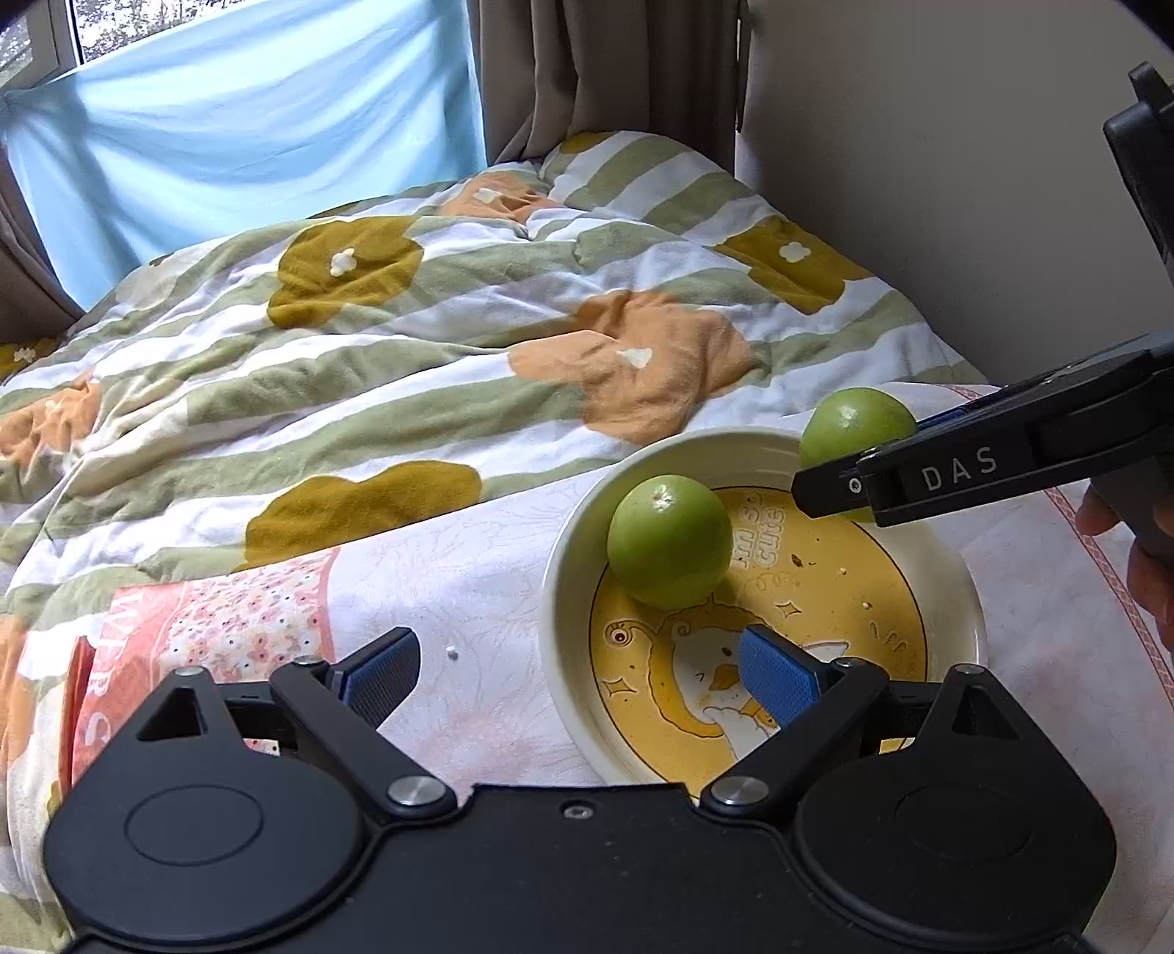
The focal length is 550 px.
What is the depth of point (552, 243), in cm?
71.1
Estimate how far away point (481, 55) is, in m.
0.812
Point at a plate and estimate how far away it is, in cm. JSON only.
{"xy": [565, 587], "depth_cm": 22.2}
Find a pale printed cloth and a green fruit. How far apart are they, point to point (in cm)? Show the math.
Pale printed cloth: pixel (456, 557), depth ≈ 26.9 cm
Green fruit: pixel (670, 541), depth ≈ 21.2 cm
Difference across the image ≈ 9.8 cm
Depth difference = 26.9 − 21.2 = 5.7 cm
Distance = √(difference across the image² + depth difference²) = √(9.8² + 5.7²) = 11.3 cm
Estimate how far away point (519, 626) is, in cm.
24.3
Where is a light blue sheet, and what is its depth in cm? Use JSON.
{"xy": [243, 139], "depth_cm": 87.2}
